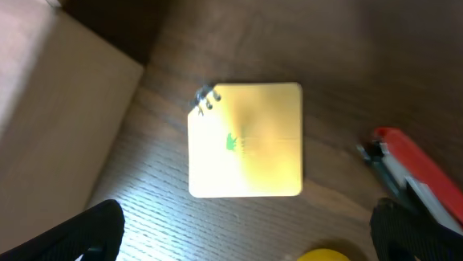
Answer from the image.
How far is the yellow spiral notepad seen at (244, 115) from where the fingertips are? 105 millimeters
